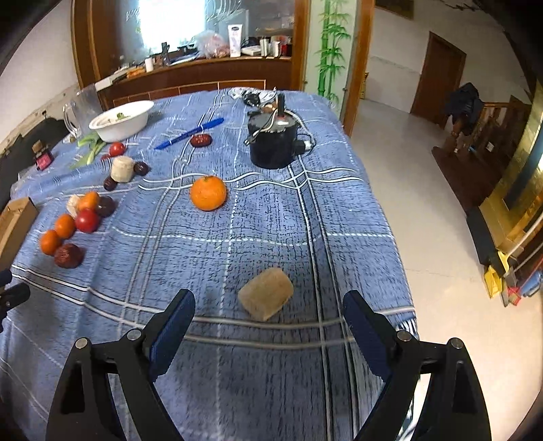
Give me the range from the camera to the spot at [199, 198]. In millimeters, please. Answer in JSON. -> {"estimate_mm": 189}
how far away is the spot at [260, 305] from the camera in this shot
In millimeters, please. Answer in JSON. -> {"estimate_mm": 125}
Any idea how far the spot at [302, 405] is from the spot at [426, 141]? In millimeters, please. Answer in JSON. -> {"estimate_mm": 3480}
How far are the spot at [274, 177] and the spot at [101, 302] from each other? In millimeters, please. Answer in JSON. -> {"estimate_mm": 222}
